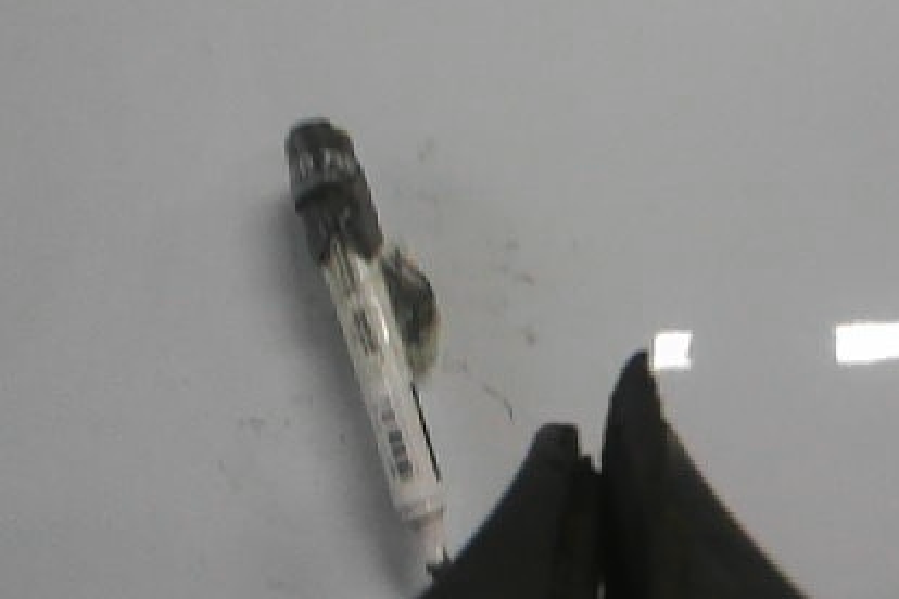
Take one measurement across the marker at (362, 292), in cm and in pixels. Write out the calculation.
Actual size ~ 12.8 cm
Opposite edges: (307, 123), (444, 537)
Apparent size = sqrt((444 - 307)**2 + (537 - 123)**2) = 436 px
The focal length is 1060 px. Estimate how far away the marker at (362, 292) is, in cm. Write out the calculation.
Distance = focal length * actual size / apparent size = 1060 * 12.8 / 436 = 31.1 cm
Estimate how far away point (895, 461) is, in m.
0.333
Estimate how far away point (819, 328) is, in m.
0.339
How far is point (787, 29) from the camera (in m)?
0.353
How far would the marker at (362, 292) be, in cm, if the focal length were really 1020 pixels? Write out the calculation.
Distance = focal length * actual size / apparent size = 1020 * 12.8 / 436 = 29.9 cm
